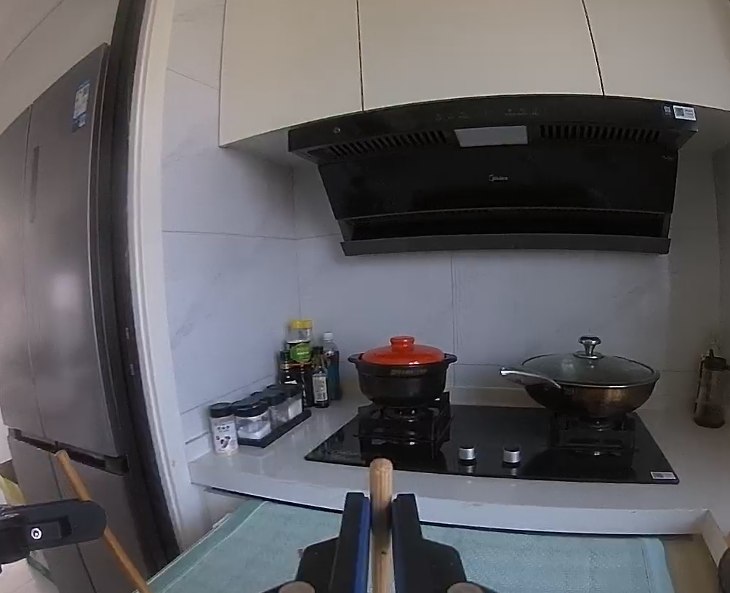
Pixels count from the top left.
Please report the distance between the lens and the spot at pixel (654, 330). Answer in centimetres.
103.6 centimetres
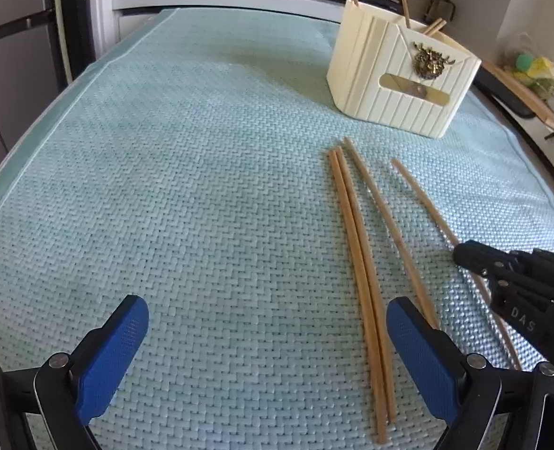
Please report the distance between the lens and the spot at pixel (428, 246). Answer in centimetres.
21.3 centimetres
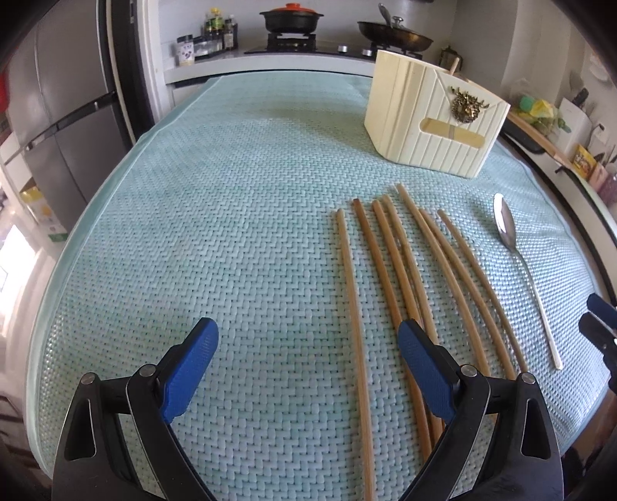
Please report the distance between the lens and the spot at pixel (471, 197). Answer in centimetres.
22.6 centimetres
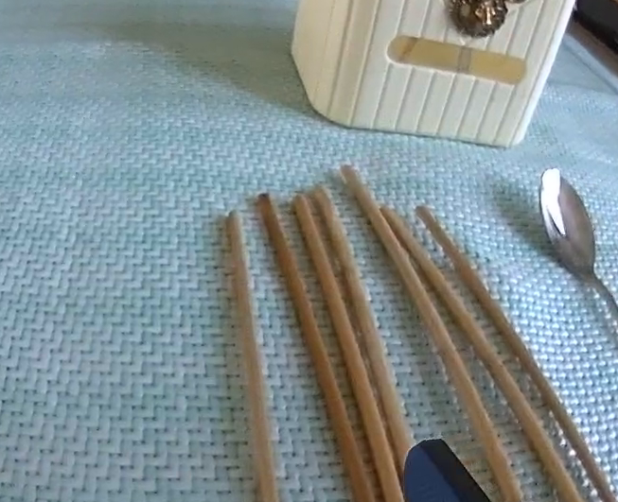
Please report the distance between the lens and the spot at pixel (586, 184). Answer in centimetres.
37.9 centimetres
